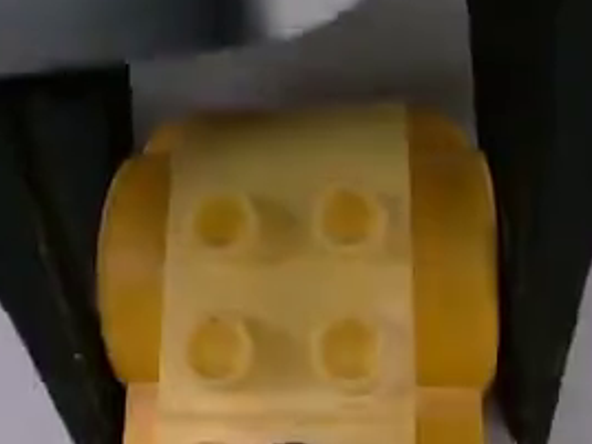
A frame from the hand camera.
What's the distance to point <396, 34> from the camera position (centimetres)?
It's roughly 15.9 cm from the lens.
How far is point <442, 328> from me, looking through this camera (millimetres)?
It's 107 mm away.
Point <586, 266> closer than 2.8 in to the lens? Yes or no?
no
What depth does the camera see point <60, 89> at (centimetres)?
Somewhere near 11.6 cm.
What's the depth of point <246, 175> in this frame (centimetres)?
11.1 cm or so.
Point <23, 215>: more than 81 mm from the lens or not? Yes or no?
yes
